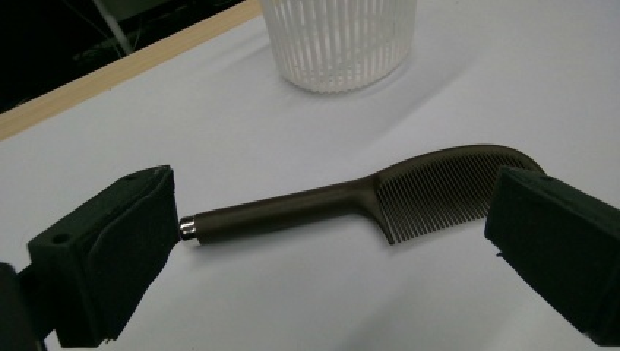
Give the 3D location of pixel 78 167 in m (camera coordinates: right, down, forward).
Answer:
(-0.181, -0.007, 0.245)

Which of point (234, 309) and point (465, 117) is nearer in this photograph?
point (234, 309)

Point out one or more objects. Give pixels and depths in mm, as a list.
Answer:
- comb (351, 201): 187 mm

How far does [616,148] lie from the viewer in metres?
0.199

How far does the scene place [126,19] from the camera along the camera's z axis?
4.439 feet

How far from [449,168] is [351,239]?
2.98 inches

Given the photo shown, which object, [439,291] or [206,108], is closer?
[439,291]

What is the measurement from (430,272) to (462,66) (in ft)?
0.618

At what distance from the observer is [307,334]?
153 mm

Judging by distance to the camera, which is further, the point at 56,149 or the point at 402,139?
the point at 56,149

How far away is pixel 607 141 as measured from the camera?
20.3 centimetres

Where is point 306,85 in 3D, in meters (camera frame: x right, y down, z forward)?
(-0.003, -0.075, 0.264)

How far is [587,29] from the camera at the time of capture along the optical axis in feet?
0.916

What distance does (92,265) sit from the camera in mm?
61

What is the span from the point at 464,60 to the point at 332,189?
0.181 m

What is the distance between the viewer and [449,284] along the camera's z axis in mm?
160

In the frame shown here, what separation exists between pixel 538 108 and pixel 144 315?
288mm

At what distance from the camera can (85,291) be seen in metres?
0.060
